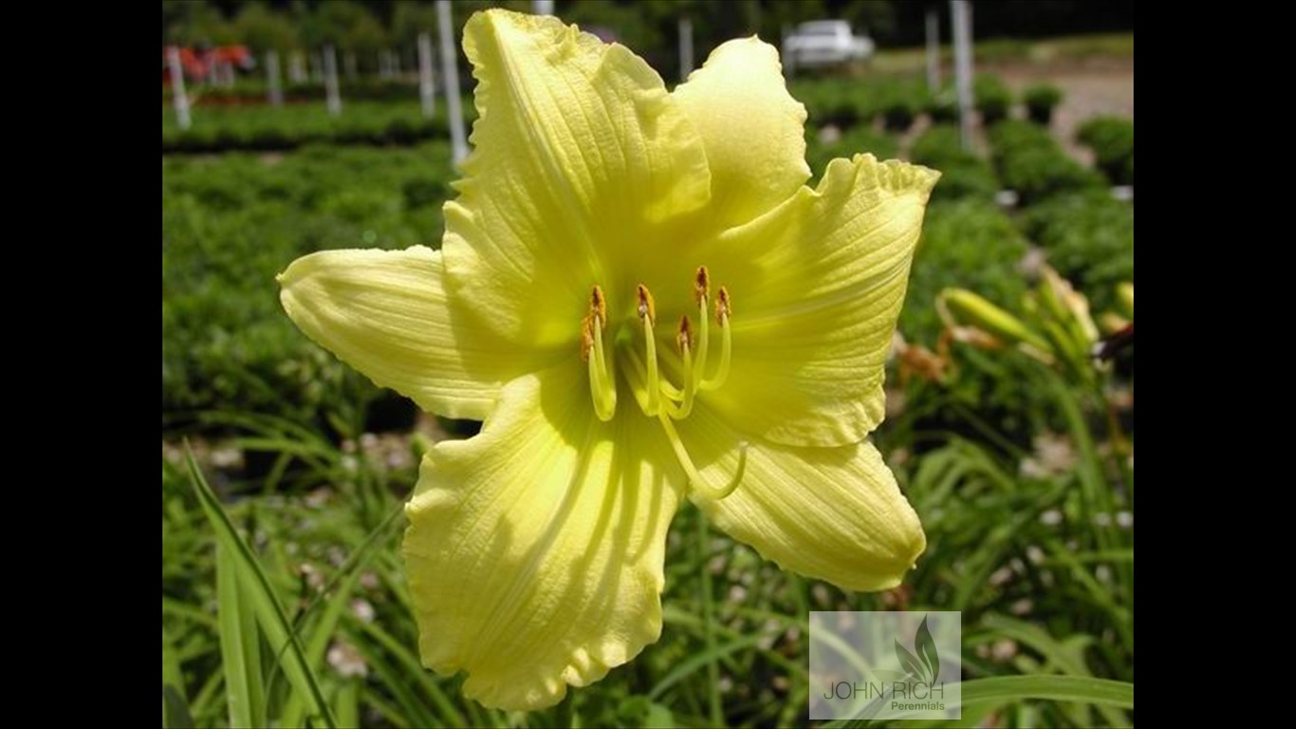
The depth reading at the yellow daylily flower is 36.3 cm.
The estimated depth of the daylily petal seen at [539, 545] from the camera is 35.4 cm.
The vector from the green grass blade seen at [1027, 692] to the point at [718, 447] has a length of 8.2 cm.
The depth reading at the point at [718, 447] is 36.0 cm.
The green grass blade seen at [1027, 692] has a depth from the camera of 36.2 cm.
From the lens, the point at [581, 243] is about 35.8 cm away.
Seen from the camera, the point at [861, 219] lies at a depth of 35.8 cm.
